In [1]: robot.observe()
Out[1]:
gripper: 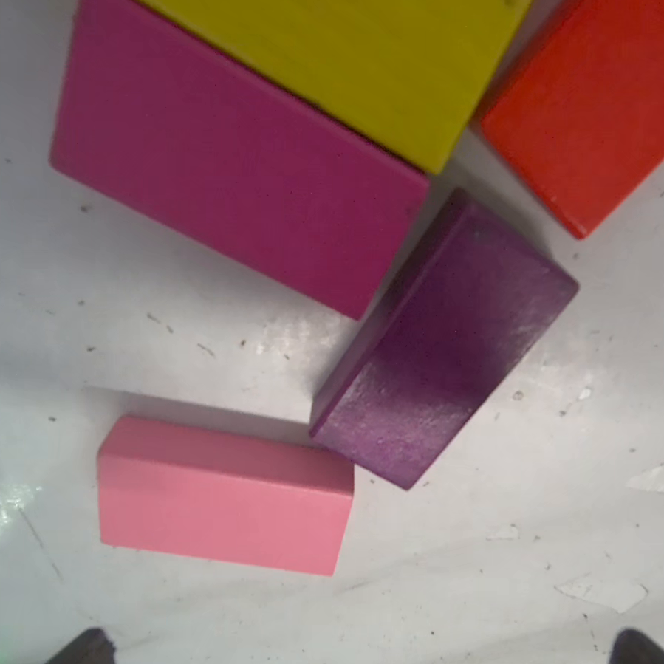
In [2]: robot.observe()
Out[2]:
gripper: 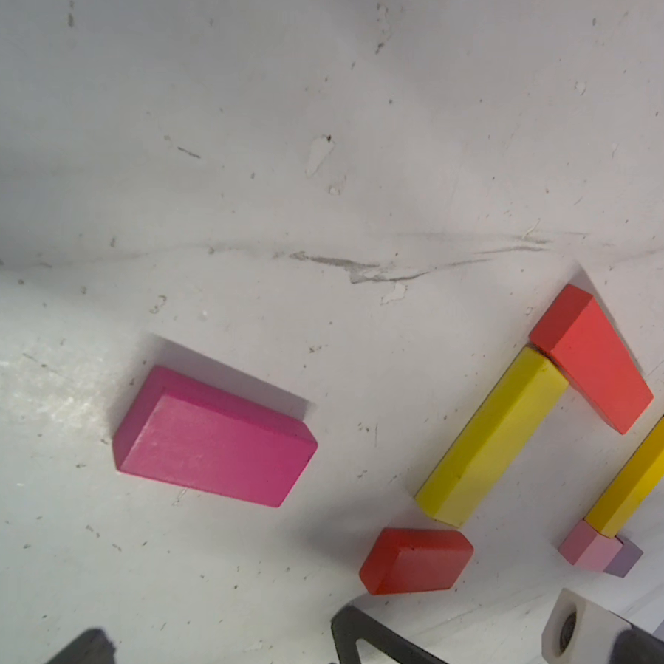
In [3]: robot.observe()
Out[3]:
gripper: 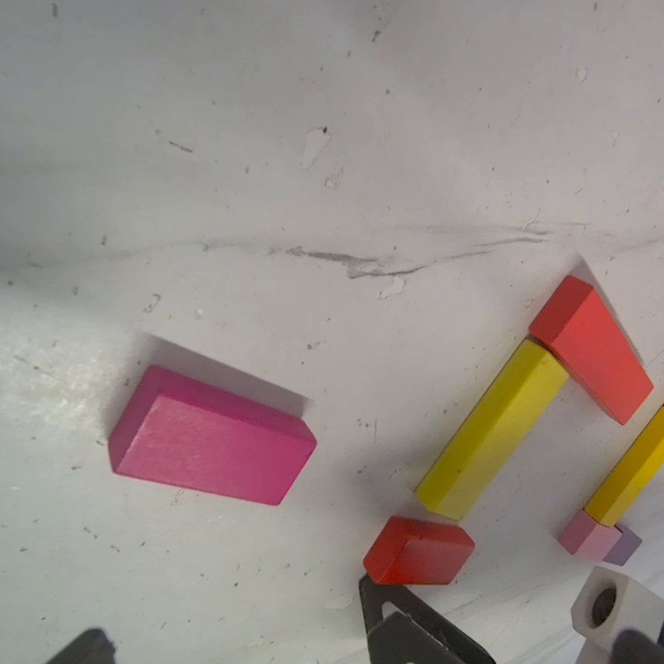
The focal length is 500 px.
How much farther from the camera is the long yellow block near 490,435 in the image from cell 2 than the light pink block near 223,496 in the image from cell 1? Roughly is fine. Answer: 0.11 meters
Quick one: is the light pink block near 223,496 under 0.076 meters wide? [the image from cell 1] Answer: yes
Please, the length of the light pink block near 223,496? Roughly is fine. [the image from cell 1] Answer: 0.06 meters
